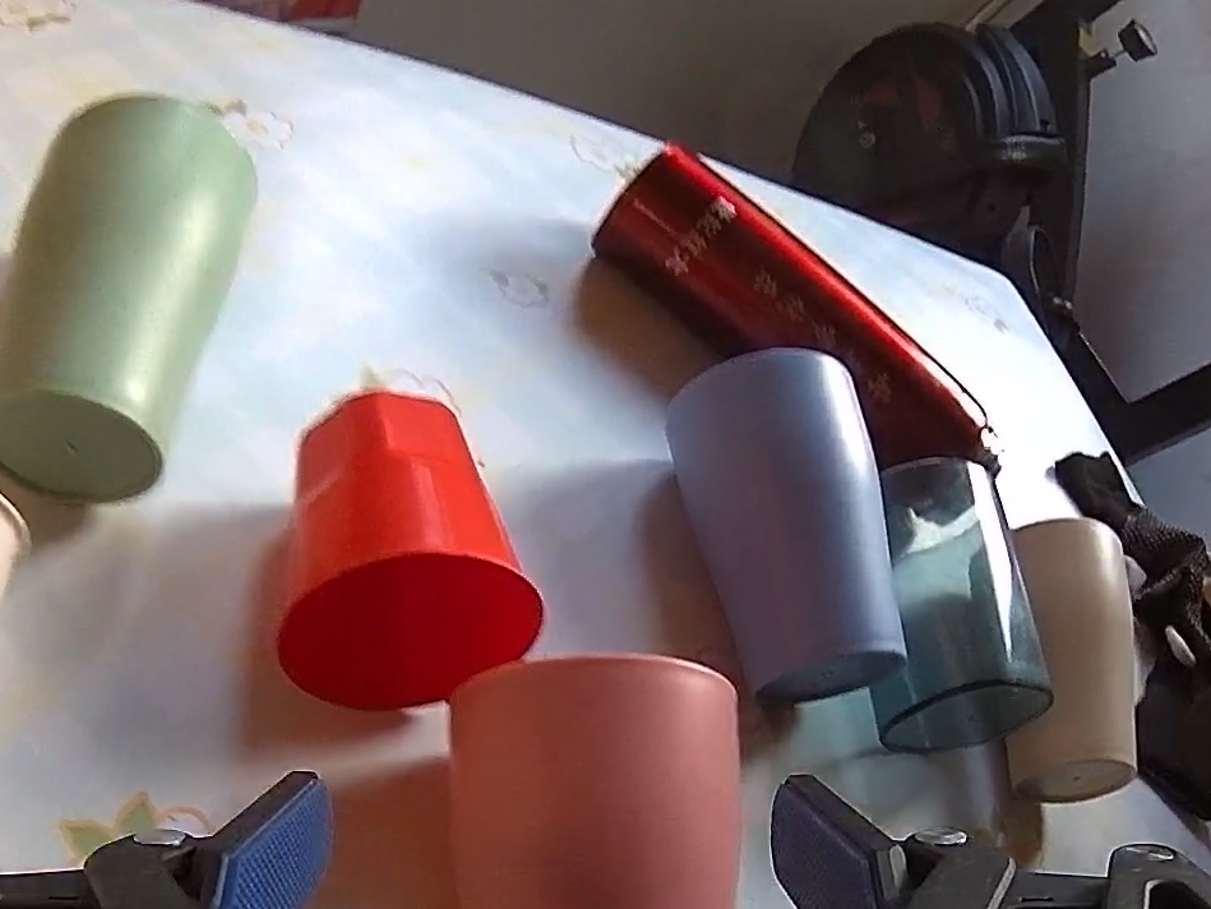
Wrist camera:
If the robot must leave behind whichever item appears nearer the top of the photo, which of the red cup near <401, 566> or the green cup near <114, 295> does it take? The red cup
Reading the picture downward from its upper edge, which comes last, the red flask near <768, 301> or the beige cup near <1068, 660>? The beige cup
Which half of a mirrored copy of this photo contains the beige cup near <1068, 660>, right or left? Left
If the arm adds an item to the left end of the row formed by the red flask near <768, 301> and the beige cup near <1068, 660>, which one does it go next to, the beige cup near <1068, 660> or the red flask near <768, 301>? The red flask
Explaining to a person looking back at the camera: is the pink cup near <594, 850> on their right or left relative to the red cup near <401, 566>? Left
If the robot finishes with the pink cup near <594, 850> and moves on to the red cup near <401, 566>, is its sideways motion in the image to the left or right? Left
